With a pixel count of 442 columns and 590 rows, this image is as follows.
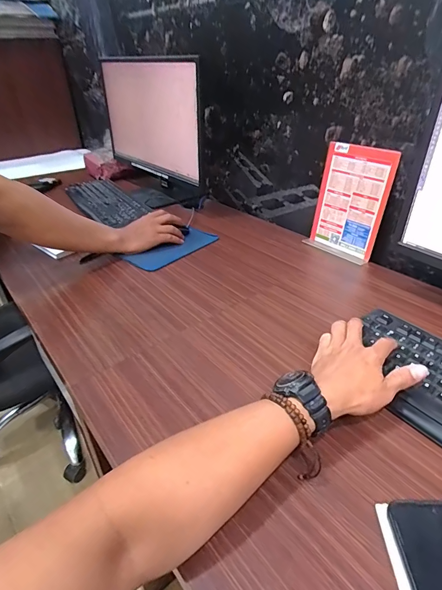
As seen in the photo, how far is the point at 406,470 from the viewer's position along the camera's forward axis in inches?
14.07

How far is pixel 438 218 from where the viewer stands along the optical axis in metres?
0.526

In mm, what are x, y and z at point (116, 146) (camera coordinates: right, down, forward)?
(-363, -518, 1221)

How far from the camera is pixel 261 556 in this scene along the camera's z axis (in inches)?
11.72

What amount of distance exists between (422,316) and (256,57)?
0.672 metres

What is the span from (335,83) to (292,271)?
1.214ft

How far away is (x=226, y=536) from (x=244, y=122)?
0.883 m

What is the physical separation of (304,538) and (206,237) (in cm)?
63.3

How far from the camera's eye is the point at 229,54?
87.2 cm

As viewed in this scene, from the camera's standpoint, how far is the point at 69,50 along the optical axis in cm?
162.9

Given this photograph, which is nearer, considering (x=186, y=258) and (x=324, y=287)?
(x=324, y=287)

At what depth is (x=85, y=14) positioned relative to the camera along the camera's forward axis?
1.449 m

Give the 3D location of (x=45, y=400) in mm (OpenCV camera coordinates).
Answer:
(-659, 397, 1319)

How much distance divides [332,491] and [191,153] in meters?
0.977

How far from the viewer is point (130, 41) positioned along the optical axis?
121.4 cm

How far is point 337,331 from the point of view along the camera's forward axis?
454 millimetres

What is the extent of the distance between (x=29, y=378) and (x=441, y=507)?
1.026 metres

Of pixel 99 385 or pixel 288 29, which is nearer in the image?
pixel 99 385

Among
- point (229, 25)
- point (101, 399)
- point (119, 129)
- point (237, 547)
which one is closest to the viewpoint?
point (237, 547)

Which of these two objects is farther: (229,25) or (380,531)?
(229,25)

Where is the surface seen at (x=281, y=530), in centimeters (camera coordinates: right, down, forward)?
(5.4, 21.1, 31.4)

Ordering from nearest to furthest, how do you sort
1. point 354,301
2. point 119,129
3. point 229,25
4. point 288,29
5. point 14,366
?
point 354,301
point 288,29
point 229,25
point 14,366
point 119,129

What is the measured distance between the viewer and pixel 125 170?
1260mm
